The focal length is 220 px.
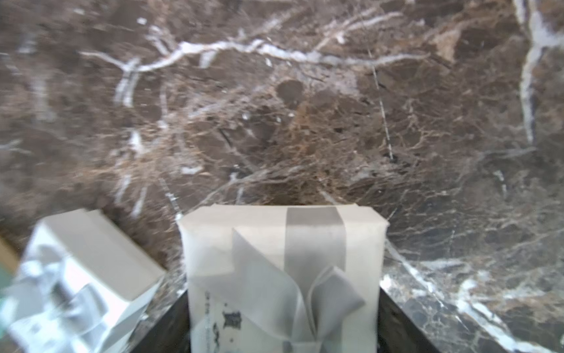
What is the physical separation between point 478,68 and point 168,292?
229mm

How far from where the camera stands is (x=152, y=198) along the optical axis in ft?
0.519

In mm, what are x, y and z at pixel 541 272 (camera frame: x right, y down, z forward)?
(132, 45, 113)

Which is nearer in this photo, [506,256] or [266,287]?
[266,287]

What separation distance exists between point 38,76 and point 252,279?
22.9 centimetres

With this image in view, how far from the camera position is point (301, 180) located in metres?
0.135

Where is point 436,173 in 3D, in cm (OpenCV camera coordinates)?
(8.3, -0.2, 11.9)

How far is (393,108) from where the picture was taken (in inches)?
4.75

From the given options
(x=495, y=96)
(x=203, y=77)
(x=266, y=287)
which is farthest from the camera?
(x=203, y=77)

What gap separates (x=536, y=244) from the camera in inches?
4.44

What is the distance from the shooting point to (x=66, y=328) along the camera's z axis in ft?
0.419

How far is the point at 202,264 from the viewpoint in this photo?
0.252ft

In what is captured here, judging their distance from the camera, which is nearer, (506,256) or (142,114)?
(506,256)

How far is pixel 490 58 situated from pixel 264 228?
0.448 feet

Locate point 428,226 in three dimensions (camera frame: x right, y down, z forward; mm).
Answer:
(81, 25, 122)

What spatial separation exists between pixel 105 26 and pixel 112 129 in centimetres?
6.8

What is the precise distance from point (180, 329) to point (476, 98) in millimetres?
164

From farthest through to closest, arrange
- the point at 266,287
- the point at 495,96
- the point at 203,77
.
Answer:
the point at 203,77
the point at 495,96
the point at 266,287

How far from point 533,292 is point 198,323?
16.2 centimetres

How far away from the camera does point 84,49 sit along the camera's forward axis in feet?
0.523

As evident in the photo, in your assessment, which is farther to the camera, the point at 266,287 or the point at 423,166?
the point at 423,166

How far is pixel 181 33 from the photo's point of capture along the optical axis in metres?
0.143

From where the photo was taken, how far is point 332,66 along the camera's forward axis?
0.125 meters
